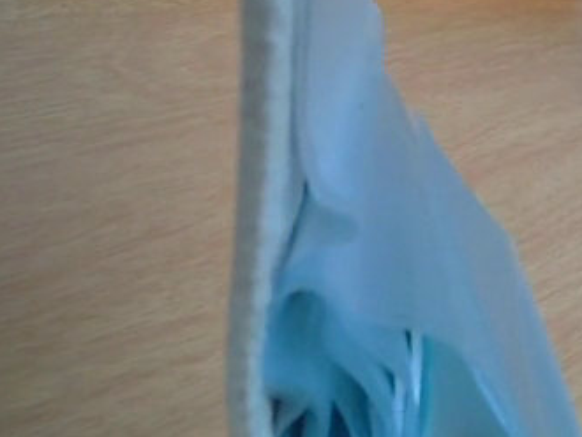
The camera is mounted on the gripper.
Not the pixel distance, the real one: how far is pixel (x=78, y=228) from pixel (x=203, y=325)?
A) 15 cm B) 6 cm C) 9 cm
B) 6 cm
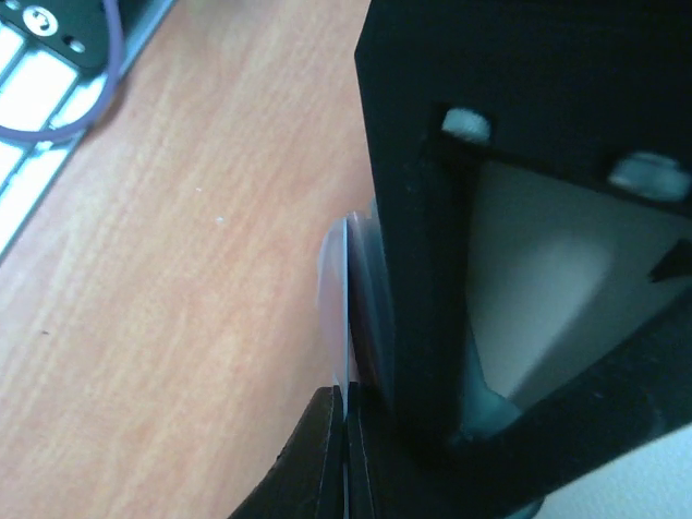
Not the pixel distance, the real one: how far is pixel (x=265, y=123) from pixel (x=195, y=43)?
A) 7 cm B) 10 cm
A) 7 cm
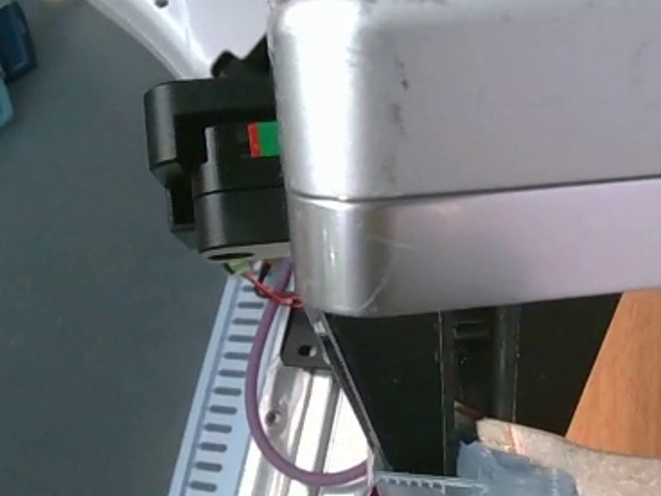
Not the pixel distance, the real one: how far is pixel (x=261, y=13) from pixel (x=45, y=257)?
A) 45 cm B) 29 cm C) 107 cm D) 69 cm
B) 29 cm
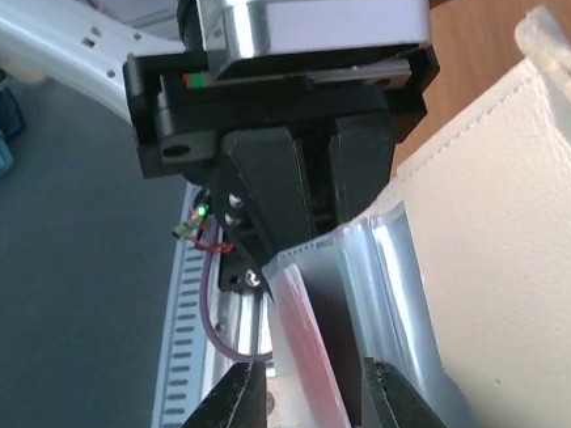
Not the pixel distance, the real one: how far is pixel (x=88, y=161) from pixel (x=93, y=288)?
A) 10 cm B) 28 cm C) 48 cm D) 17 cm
D) 17 cm
